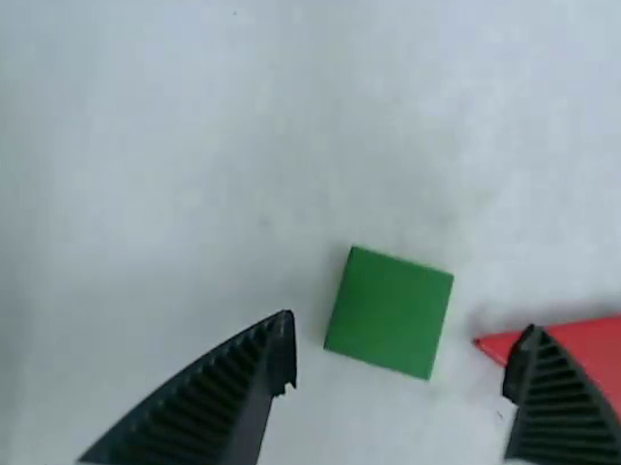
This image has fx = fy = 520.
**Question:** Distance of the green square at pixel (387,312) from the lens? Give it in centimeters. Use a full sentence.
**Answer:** Seen from the camera, the green square at pixel (387,312) lies at a depth of 17.1 centimeters.

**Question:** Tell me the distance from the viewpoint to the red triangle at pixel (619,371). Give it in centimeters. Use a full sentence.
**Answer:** From where the picture was taken, the red triangle at pixel (619,371) is about 16.6 centimeters away.

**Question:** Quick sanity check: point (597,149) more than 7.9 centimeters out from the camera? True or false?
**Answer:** True

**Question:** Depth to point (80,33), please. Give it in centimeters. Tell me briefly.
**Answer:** Measured from the camera, point (80,33) is 19.4 centimeters away.

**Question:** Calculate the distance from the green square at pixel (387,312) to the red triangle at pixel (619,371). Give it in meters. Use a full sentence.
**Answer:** The actual distance between the green square at pixel (387,312) and the red triangle at pixel (619,371) is close to 0.077 meters.

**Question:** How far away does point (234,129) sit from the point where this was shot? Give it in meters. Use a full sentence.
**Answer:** Relative to the camera, point (234,129) sits at a depth of 0.188 meters.

